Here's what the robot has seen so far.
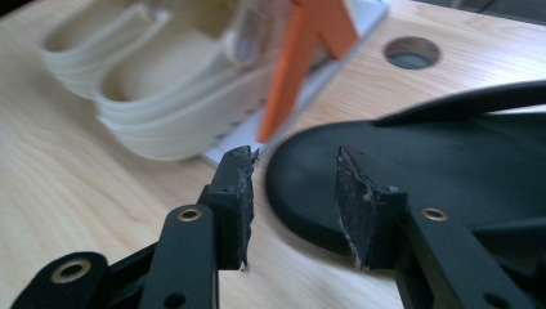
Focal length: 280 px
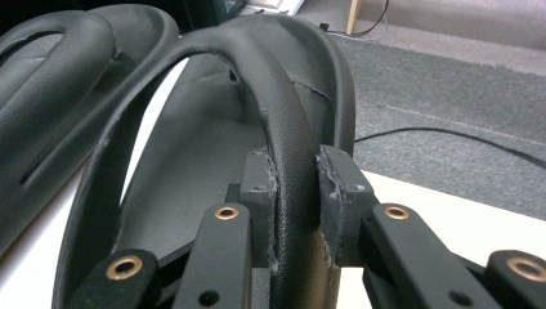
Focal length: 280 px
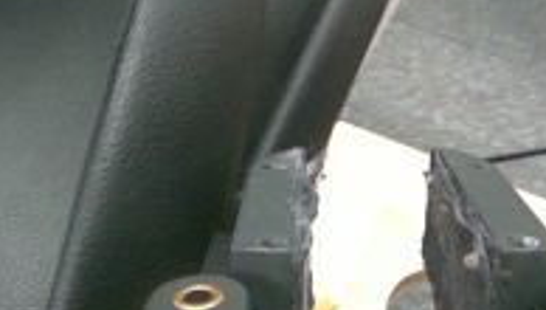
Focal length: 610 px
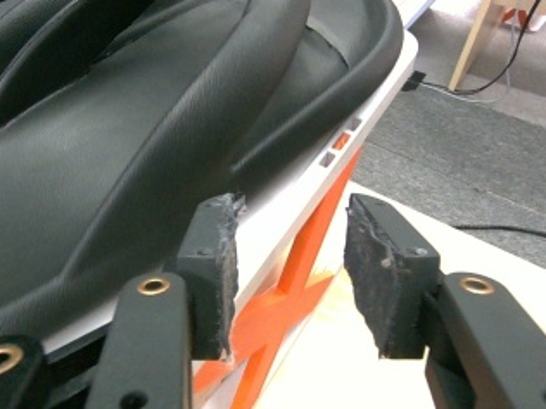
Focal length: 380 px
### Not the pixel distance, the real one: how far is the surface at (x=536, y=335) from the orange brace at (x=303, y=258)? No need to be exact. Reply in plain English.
Around 136 millimeters, point to point.

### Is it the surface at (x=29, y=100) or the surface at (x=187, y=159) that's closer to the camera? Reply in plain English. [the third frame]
Going with the surface at (x=187, y=159).

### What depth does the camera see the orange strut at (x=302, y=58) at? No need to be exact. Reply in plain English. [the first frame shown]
It's 192 millimeters away.

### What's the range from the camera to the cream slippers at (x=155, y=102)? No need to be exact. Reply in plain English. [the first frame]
The camera is 168 millimeters from the cream slippers at (x=155, y=102).

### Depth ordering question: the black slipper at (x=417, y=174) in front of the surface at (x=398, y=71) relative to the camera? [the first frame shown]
yes

